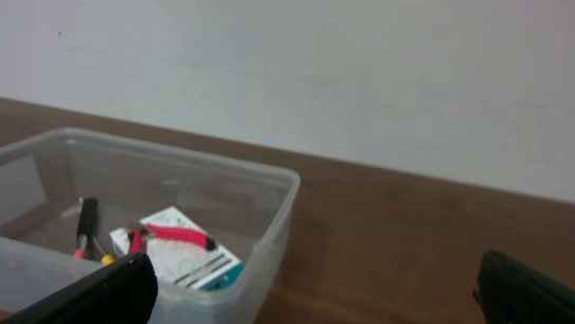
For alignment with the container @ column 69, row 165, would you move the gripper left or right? Left!
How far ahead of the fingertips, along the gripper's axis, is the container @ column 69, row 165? I'd say 12 in.
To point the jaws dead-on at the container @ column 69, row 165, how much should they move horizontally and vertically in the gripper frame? The gripper should go 12 in left and 5 in down.
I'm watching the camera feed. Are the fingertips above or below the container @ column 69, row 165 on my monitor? In the frame, the fingertips are below the container @ column 69, row 165.
